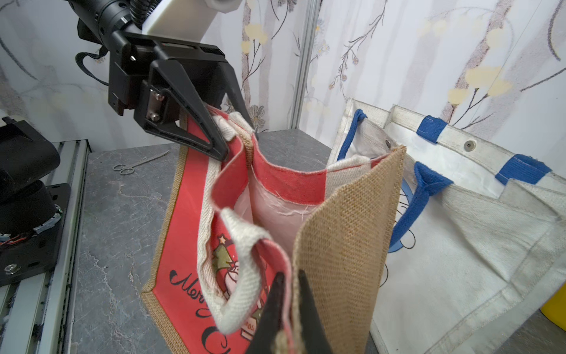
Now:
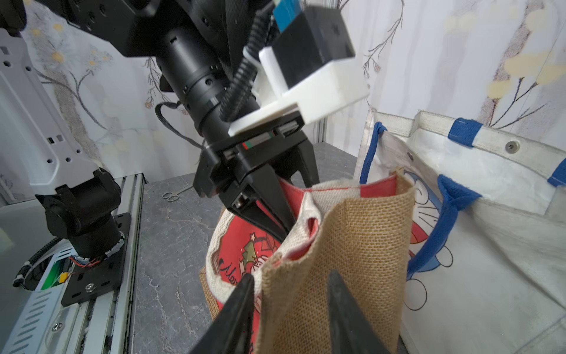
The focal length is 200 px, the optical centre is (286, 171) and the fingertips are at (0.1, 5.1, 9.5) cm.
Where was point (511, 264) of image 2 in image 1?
[468, 245]
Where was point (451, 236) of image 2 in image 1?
[417, 220]
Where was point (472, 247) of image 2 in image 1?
[434, 231]
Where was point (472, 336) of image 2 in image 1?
[425, 308]
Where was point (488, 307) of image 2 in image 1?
[442, 283]
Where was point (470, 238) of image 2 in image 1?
[434, 223]
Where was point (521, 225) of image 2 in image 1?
[483, 209]
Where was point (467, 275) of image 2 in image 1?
[426, 255]
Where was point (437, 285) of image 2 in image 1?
[399, 264]
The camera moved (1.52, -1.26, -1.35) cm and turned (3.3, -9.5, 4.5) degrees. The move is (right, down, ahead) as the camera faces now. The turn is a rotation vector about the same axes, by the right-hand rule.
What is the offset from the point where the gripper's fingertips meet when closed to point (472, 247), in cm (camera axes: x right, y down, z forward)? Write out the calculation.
Same point in image 1: (434, 231)
Lens distortion: small
With the camera's turn undone = (434, 231) rotated by (-3.3, 9.5, -4.5) degrees = (503, 239)
Parallax in x = 503 - 472 = 31 px
Pixels from centre = 503 - 286 = 217 px
Depth = (focal length * move right - pixels from centre * move ahead) / parallax = (200 * 1.52 - 217 * (-1.35)) / 31 = (304 - (-292.95)) / 31 = 596.95 / 31 = 19.3 cm
Right of the camera: about 17.9 cm
Down from the camera: about 6.9 cm
Offset = (right, down, depth) - fingertips = (17.9, 6.9, 19.3) - (0.1, 5.1, 9.5) = (17.8, 1.8, 9.8) cm
Between the fingers? no
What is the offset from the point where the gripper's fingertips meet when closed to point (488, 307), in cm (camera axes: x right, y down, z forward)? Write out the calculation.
Same point in image 1: (442, 283)
Lens distortion: small
With the camera's turn undone = (442, 283) rotated by (-3.3, 9.5, -4.5) degrees = (523, 303)
Parallax in x = 523 - 488 = 35 px
Pixels from centre = 523 - 286 = 237 px
Depth = (focal length * move right - pixels from centre * move ahead) / parallax = (200 * 1.52 - 237 * (-1.35)) / 35 = (304 - (-319.95)) / 35 = 623.95 / 35 = 17.8 cm
Right of the camera: about 17.9 cm
Down from the camera: about 11.4 cm
Offset = (right, down, depth) - fingertips = (17.9, 11.4, 17.8) - (0.1, 5.1, 9.5) = (17.8, 6.3, 8.3) cm
Between the fingers? no
